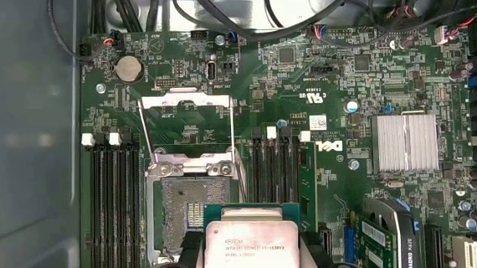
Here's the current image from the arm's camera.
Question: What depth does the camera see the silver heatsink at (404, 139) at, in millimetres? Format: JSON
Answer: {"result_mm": 243}

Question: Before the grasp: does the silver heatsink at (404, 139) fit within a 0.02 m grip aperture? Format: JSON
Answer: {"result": false}

